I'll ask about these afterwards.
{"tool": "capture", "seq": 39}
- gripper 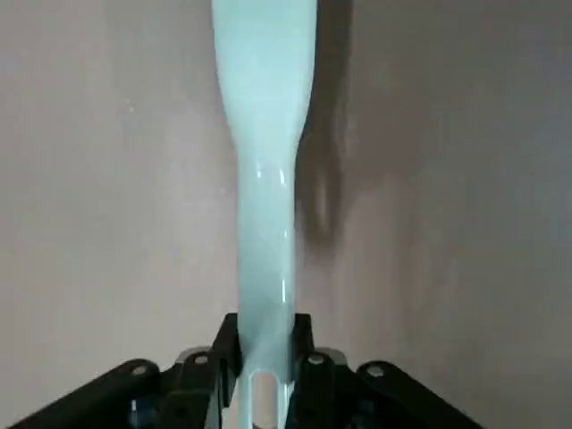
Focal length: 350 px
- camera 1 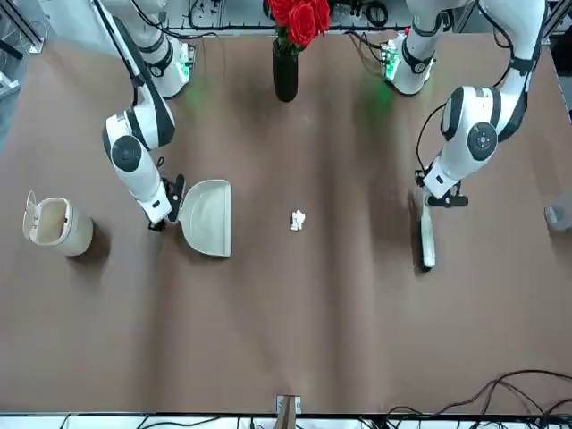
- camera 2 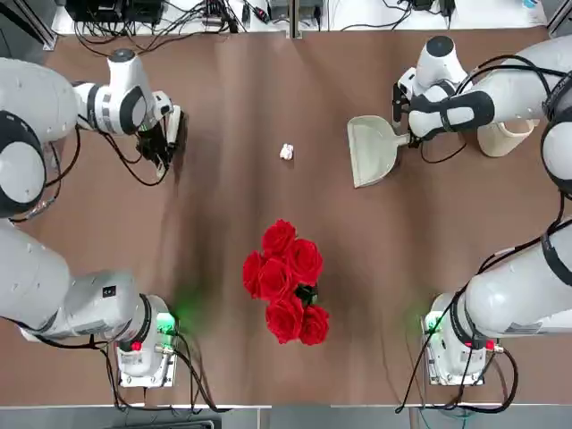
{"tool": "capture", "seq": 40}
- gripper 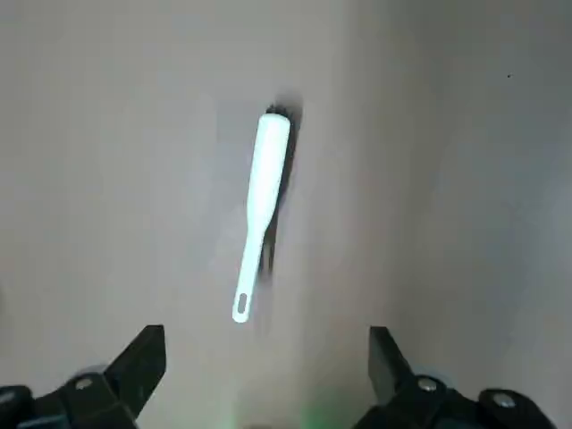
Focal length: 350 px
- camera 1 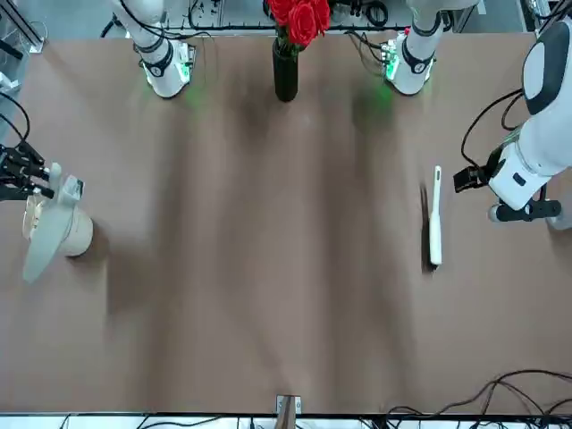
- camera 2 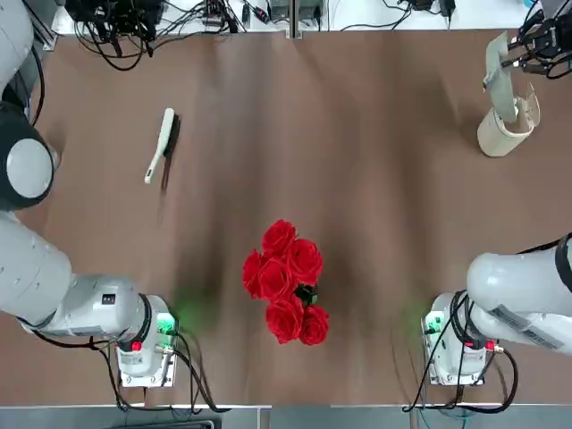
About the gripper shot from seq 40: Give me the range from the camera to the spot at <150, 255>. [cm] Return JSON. {"result_cm": 54.7}
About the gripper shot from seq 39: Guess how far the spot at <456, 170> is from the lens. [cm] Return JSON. {"result_cm": 19.8}
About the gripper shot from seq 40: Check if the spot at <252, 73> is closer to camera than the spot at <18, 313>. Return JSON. {"result": true}
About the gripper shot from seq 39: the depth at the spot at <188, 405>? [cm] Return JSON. {"result_cm": 7.9}
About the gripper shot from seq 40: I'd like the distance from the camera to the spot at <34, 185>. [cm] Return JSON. {"result_cm": 52.7}
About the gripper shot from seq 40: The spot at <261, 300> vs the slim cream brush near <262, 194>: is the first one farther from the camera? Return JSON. {"result": true}
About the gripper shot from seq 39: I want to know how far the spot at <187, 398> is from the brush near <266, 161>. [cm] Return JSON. {"result_cm": 8.2}
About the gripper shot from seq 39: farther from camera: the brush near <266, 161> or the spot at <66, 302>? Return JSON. {"result": "spot at <66, 302>"}
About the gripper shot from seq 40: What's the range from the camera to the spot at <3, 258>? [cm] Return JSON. {"result_cm": 57.2}
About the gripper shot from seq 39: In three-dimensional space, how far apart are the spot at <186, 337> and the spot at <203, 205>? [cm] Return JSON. {"result_cm": 10.7}
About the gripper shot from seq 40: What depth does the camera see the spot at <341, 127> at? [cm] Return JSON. {"result_cm": 46.2}
